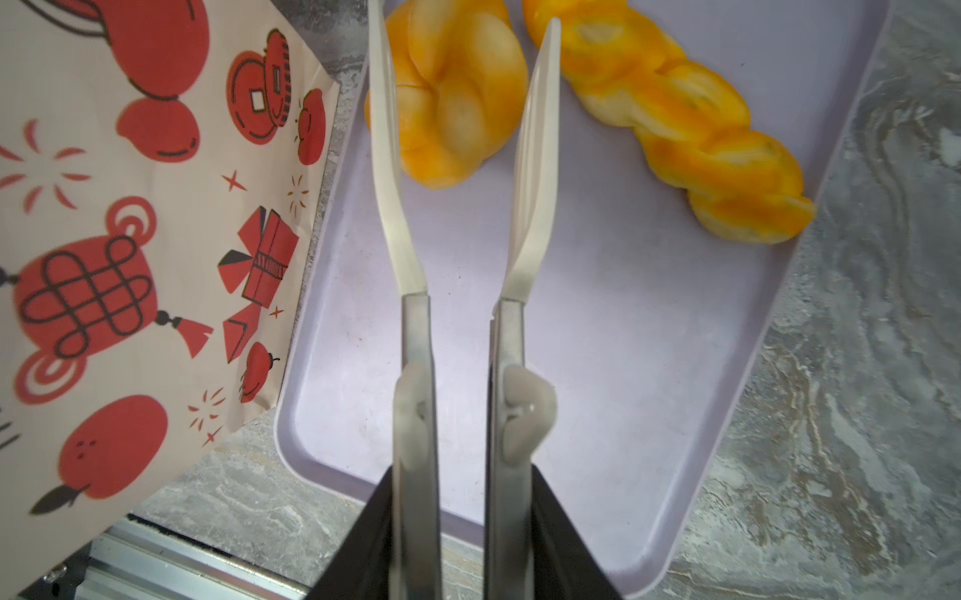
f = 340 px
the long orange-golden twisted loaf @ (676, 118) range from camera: 6.9 inches
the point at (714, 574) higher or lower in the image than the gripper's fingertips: lower
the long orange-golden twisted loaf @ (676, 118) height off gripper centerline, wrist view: up: 3.4 inches
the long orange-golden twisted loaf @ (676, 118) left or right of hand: right
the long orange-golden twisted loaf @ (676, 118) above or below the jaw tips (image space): above
